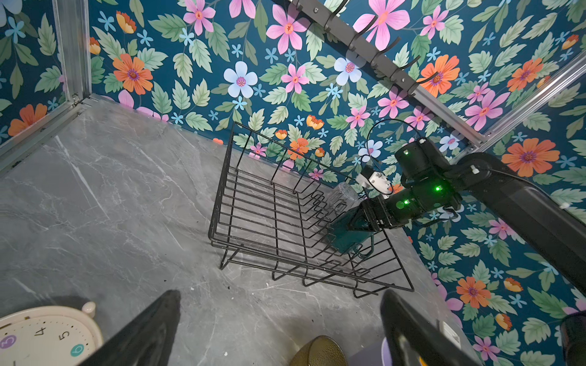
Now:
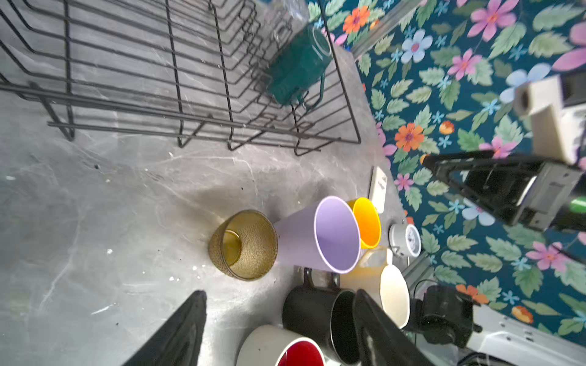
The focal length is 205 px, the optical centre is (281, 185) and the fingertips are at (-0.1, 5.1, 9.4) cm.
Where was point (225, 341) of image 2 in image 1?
out of view
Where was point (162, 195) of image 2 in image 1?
[259, 315]
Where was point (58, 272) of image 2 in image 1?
[198, 362]
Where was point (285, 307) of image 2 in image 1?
out of view
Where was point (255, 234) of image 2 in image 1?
[325, 365]
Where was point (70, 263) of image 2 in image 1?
[205, 356]
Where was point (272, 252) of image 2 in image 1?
out of view
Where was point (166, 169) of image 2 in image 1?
[263, 295]
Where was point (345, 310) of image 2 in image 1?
out of view
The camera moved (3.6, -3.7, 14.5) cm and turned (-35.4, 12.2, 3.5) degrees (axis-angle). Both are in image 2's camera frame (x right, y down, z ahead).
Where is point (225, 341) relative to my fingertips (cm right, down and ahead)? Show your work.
Match in image 1: out of view, so can't triangulate
Depth ≈ 26.2 cm
Right of the camera ≈ -7.1 cm
Down from the camera ≈ 18.7 cm
From the fingertips = (right, down, depth) − fingertips = (-7.1, 18.7, 26.2) − (-0.1, 5.1, 9.4) = (-7.0, 13.6, 16.8) cm
Would closing now pinch that exact spot? no
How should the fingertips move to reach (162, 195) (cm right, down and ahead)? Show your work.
Match in image 1: (259, 315)
Lens distortion: small
With the camera's turn undone = (259, 315) rotated by (35.4, -12.2, -3.5) degrees = (223, 178)
Shift in x = 223 − 162 = 61 px
Pixels from centre = 223 − 281 = -58 px
Depth = (focal length × move right − pixels from centre × move ahead) / shift = (205 × 3.6 − (-58) × 14.5) / 61 = (738 − (-841)) / 61 = 1579 / 61 = 25.9 cm
Right of the camera = (x − centre x) × depth / focal length = (162 − 281) × 25.9 / 205 = -15.0 cm
Down from the camera = (y − centre y) × depth / focal length = (195 − 185) × 25.9 / 205 = 1.3 cm
From the fingertips = (right, down, depth) − fingertips = (-15.0, 1.3, 25.9) − (-0.1, 5.1, 9.4) = (-14.9, -3.8, 16.5) cm
Would closing now pinch that exact spot? no
